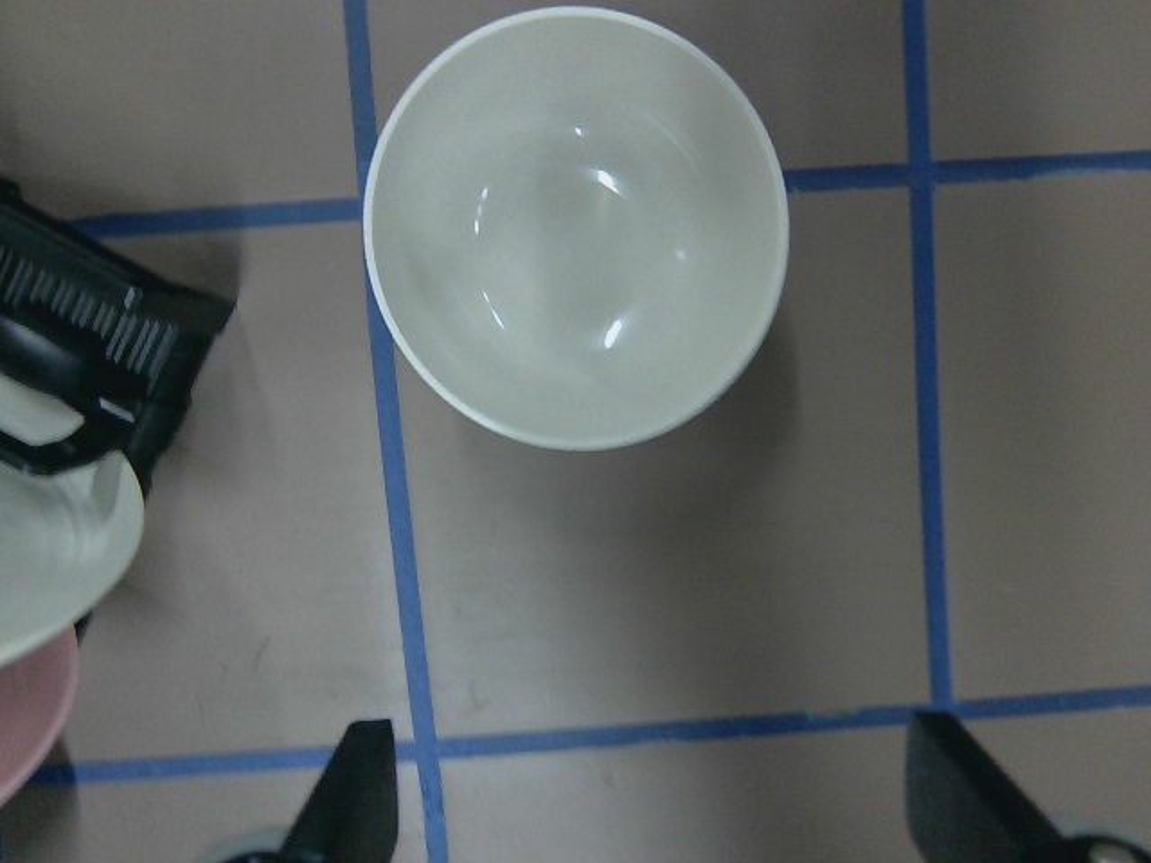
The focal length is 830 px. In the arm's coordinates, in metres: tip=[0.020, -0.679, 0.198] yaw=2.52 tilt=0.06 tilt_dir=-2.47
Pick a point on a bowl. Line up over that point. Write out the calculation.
Bowl: at (578, 198)
Going straight down, the gripper lands at: (603, 536)
Gap right in the picture ~ -0.008 m
Gap up in the picture ~ 0.148 m
Picture right, in the arm's axes = (cos(yaw), sin(yaw)) = (cos(2.52), sin(2.52)) = (-0.813, 0.582)
Picture up, in the arm's axes = (-sin(yaw), cos(yaw)) = (-0.582, -0.813)
Move = gap right * picture right + gap up * picture up = -0.008 * (-0.813, 0.582) + 0.148 * (-0.582, -0.813) = (-0.080, -0.125) m
Goal = tip + move = (0.020, -0.679) + (-0.080, -0.125) = (-0.060, -0.804) m
Distance to move = sqrt((-0.080)**2 + (-0.125)**2) = 0.148 m
Lined up already (within 0.02 m)? 0.148 >= 0.02, so no
